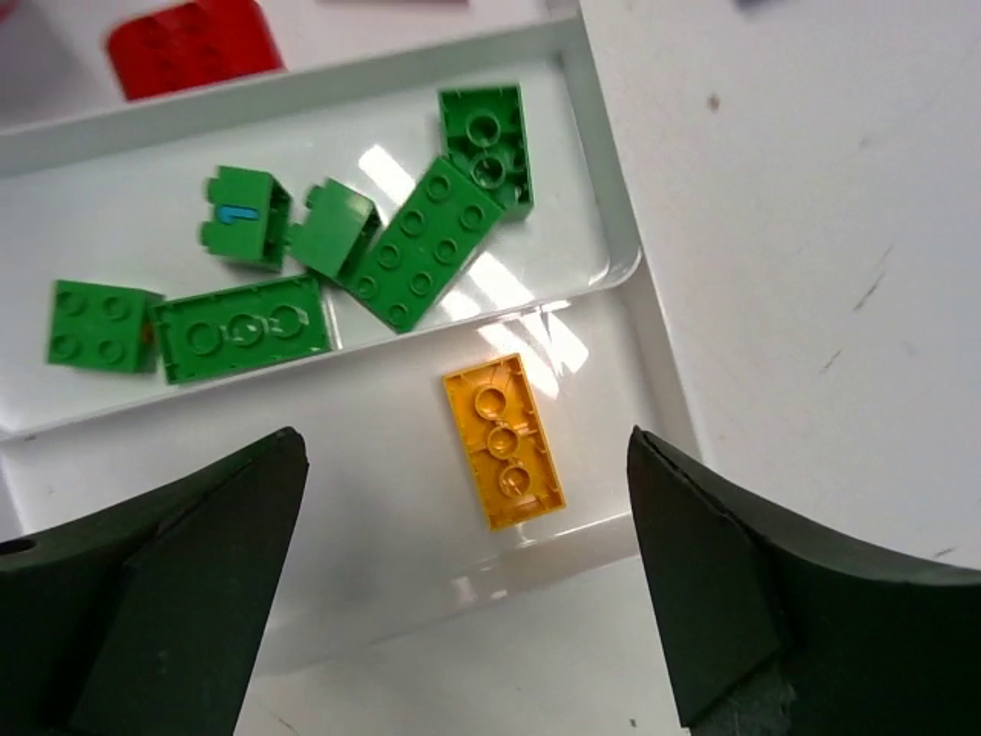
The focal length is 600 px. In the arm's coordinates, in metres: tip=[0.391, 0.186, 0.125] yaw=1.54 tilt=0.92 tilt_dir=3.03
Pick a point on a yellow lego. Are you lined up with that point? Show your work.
Yellow lego: pixel (492, 402)
Going straight down, the gripper lands at: (451, 424)
Error right in the picture ≈ 0.016 m
Error up in the picture ≈ 0.009 m
Picture right, in the arm's axes = (cos(yaw), sin(yaw)) = (cos(1.54), sin(1.54)) = (0.031, 1.000)
Picture up, in the arm's axes = (-sin(yaw), cos(yaw)) = (-1.000, 0.031)
Move = error right × picture right + error up × picture up = 0.016 × (0.031, 1.000) + 0.009 × (-1.000, 0.031) = (-0.009, 0.016) m
Target = tip + move = (0.391, 0.186) + (-0.009, 0.016) = (0.382, 0.202) m
Length of the move = √((-0.009)² + 0.016²) = 0.018 m
Lined up (within 0.02 m)? 0.018 < 0.02, so yes
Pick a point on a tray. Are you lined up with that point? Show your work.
Tray: pixel (393, 552)
Going straight down, the gripper lands at: (451, 424)
Error right in the picture ≈ -0.023 m
Error up in the picture ≈ -0.055 m
Picture right, in the arm's axes = (cos(yaw), sin(yaw)) = (cos(1.54), sin(1.54)) = (0.031, 1.000)
Picture up, in the arm's axes = (-sin(yaw), cos(yaw)) = (-1.000, 0.031)
Move = error right × picture right + error up × picture up = -0.023 × (0.031, 1.000) + (-0.055) × (-1.000, 0.031) = (0.054, -0.025) m
Target = tip + move = (0.391, 0.186) + (0.054, -0.025) = (0.445, 0.161) m
Length of the move = √(0.054² + (-0.025)²) = 0.060 m
Lined up (within 0.02 m)? 0.060 ≥ 0.02, so no
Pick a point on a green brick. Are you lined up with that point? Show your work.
Green brick: pixel (219, 333)
Going straight down, the gripper lands at: (451, 424)
Error right in the picture ≈ -0.089 m
Error up in the picture ≈ 0.035 m
Picture right, in the arm's axes = (cos(yaw), sin(yaw)) = (cos(1.54), sin(1.54)) = (0.031, 1.000)
Picture up, in the arm's axes = (-sin(yaw), cos(yaw)) = (-1.000, 0.031)
Move = error right × picture right + error up × picture up = -0.089 × (0.031, 1.000) + 0.035 × (-1.000, 0.031) = (-0.038, -0.088) m
Target = tip + move = (0.391, 0.186) + (-0.038, -0.088) = (0.353, 0.098) m
Length of the move = √((-0.038)² + (-0.088)²) = 0.096 m
Lined up (within 0.02 m)? 0.096 ≥ 0.02, so no
